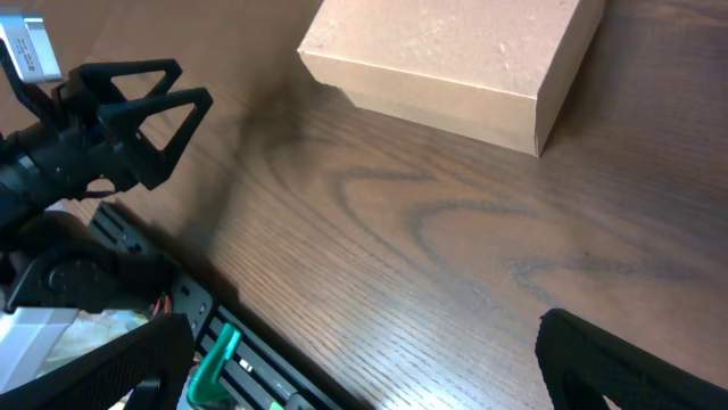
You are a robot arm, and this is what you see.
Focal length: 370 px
From the fingertips, how far forward (along the gripper axis) is the box near 461,66? 17.9 cm
gripper has to go right for the box near 461,66? yes
In the wrist-mounted camera's picture, how far above or below the tool's aim does the box near 461,66 appear? 5.3 cm up
